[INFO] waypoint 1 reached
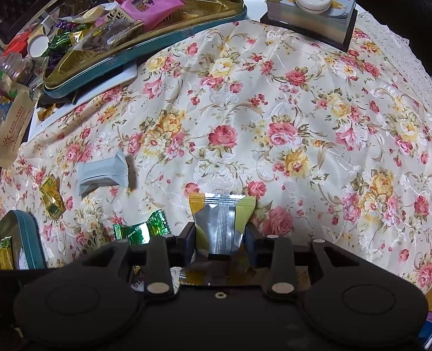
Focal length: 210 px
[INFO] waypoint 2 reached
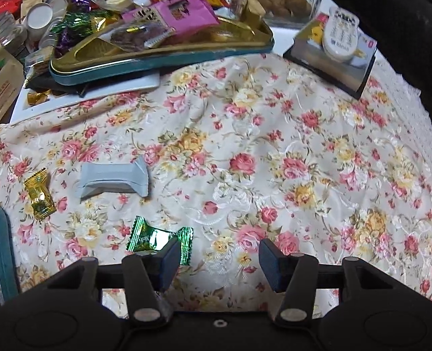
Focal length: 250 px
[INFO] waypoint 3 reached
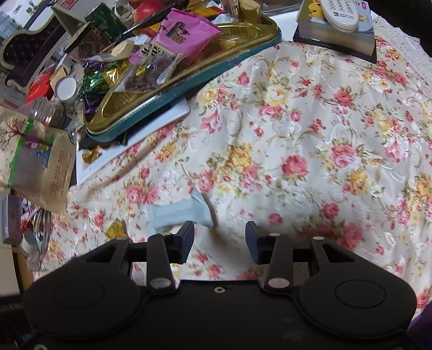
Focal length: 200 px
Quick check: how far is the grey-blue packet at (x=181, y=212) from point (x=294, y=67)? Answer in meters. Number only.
0.218

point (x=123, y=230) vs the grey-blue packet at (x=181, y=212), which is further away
point (x=123, y=230)

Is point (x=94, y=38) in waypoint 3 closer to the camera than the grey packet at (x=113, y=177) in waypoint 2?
nope

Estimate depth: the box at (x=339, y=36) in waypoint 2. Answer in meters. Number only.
0.266

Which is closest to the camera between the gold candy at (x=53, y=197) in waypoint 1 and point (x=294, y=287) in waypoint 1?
point (x=294, y=287) in waypoint 1

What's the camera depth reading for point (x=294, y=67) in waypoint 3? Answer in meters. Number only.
0.212

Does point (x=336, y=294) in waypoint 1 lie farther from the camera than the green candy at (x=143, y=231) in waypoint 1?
nope

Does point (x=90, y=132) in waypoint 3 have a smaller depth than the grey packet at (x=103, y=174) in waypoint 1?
nope

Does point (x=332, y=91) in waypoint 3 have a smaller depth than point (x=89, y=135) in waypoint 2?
yep

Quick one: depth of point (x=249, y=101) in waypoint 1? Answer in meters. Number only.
0.201

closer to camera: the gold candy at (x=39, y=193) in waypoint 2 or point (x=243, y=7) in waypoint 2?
gold candy at (x=39, y=193) in waypoint 2

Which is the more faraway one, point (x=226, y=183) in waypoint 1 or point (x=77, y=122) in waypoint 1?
point (x=77, y=122) in waypoint 1

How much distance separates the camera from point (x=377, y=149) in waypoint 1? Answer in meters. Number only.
0.164

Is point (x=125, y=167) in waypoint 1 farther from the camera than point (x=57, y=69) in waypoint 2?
nope

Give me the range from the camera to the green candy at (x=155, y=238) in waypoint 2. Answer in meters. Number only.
0.211

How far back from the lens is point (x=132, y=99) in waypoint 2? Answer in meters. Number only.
0.285

